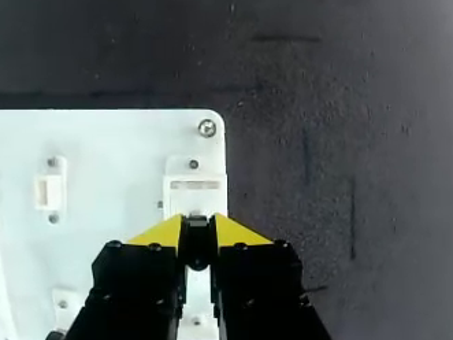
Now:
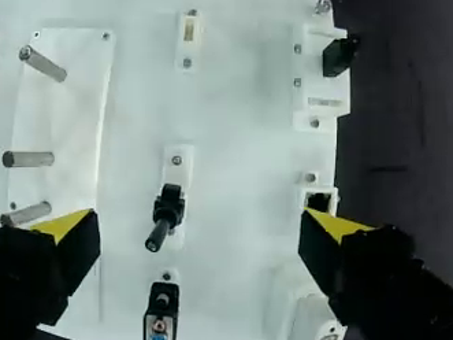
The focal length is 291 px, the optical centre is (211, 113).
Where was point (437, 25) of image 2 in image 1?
[384, 94]
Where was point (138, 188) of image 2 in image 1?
[41, 320]
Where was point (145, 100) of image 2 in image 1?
[28, 250]
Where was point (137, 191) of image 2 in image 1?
[41, 322]
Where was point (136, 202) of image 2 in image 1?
[43, 331]
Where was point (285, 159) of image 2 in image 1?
hidden
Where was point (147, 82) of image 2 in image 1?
[26, 233]
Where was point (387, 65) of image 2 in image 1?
[305, 175]
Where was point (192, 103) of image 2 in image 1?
[67, 255]
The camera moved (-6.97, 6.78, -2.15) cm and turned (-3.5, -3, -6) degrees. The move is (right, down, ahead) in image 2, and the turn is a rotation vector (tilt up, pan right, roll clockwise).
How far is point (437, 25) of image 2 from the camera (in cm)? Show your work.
Same point in image 1: (384, 94)
Lens distortion: too large to triangulate
Depth by eye ≈ 19.2 cm
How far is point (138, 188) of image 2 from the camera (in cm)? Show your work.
Same point in image 1: (41, 320)
Lens distortion: too large to triangulate
Depth by eye ≈ 15.6 cm
